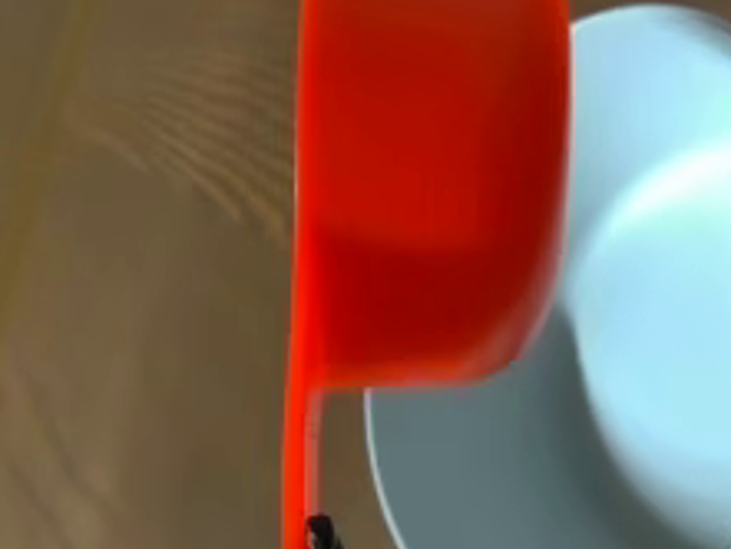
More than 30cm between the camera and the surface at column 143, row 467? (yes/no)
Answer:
Yes
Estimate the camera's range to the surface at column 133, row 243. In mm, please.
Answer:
Approximately 660mm
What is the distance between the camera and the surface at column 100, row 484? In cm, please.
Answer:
Approximately 61.9cm
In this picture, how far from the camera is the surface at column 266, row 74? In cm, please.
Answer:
Approximately 54.9cm
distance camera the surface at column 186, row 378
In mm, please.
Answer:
Approximately 549mm
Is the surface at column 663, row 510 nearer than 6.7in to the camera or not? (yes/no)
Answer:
No
